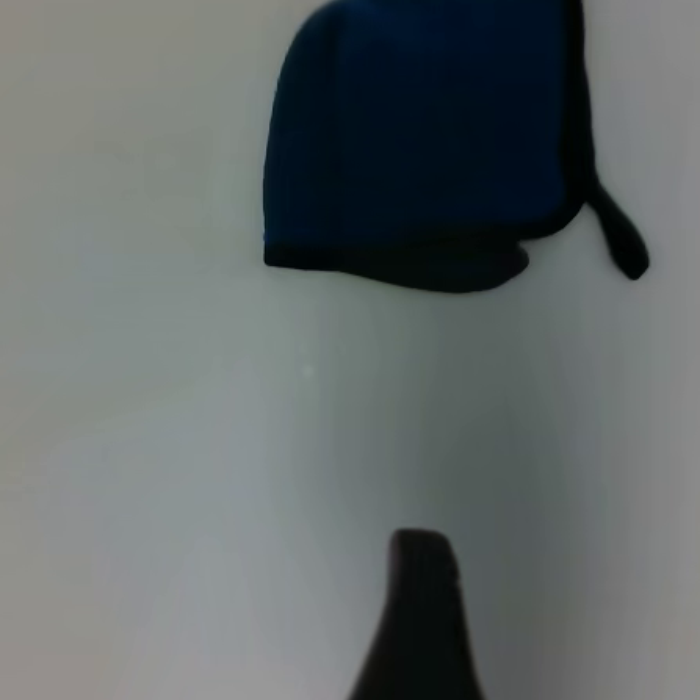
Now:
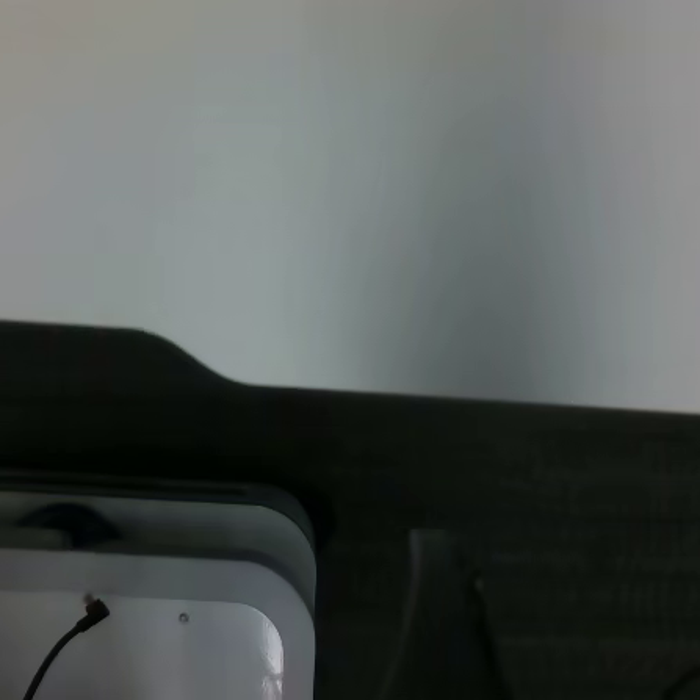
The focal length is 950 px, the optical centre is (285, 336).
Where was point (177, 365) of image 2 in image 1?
out of view
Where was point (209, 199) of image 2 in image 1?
[154, 663]
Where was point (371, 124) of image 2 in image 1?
[350, 567]
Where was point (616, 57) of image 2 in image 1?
[635, 486]
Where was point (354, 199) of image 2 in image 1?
[332, 660]
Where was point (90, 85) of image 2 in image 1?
[12, 527]
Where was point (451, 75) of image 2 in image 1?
[442, 508]
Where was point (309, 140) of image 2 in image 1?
[275, 587]
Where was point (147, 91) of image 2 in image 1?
[82, 533]
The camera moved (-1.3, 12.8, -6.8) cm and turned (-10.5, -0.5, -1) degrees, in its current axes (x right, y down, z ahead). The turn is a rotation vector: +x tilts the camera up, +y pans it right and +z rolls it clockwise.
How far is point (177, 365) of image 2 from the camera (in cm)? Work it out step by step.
Match in image 1: out of view, so can't triangulate
Depth ≈ 50.0 cm
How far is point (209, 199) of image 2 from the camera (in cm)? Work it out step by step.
Match in image 1: (154, 663)
Lens distortion: small
Without the rotation = (154, 663) rotated by (10.5, 0.5, 1) degrees = (164, 476)
Parallax in y = 476 - 199 = 277 px
Pixels from centre = 476 - 336 = 140 px
Depth = (focal length * move down - pixels from centre * move ahead) / parallax = (950 * 12.8 - 140 * (-6.8)) / 277 = (12160 - (-952)) / 277 = 13112 / 277 = 47.3 cm
